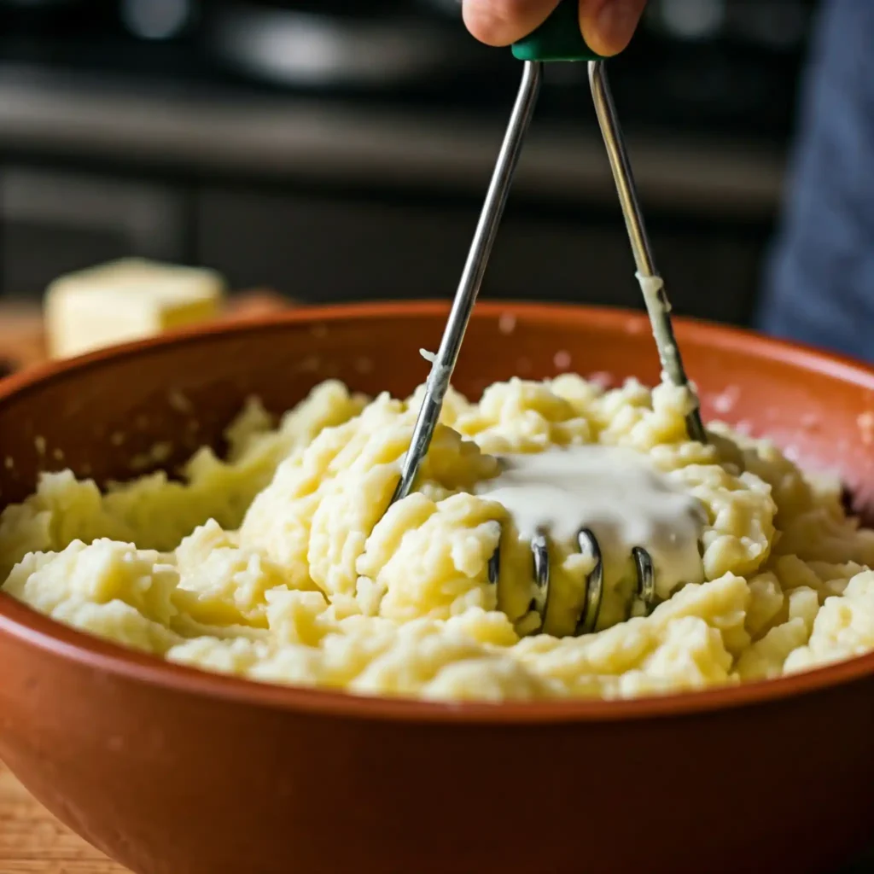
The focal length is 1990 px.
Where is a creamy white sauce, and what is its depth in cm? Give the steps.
Location: (605, 506)
Edges: (502, 466), (699, 539)
Size in pixels = √((699 − 502)² + (539 − 466)²) = 210 px
Physical size ≈ 5.3 cm
Depth = focal length × physical size ÷ size in pixels = 1990 × 5.3 ÷ 210 = 50.2 cm
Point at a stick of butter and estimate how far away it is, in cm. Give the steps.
Location: (126, 303)
Edges: (44, 319), (223, 284)
Size in pixels = √((223 − 44)² + (319 − 284)²) = 182 px
Physical size ≈ 7.9 cm
Depth = focal length × physical size ÷ size in pixels = 1990 × 7.9 ÷ 182 = 86.4 cm
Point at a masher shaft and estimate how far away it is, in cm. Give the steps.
Location: (472, 275)
Edges: (399, 498), (538, 61)
Size in pixels = √((538 − 399)² + (498 − 61)²) = 459 px
Physical size ≈ 11.4 cm
Depth = focal length × physical size ÷ size in pixels = 1990 × 11.4 ÷ 459 = 49.4 cm
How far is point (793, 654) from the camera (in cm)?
46.7
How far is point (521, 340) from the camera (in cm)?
62.8
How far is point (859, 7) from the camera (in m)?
0.861
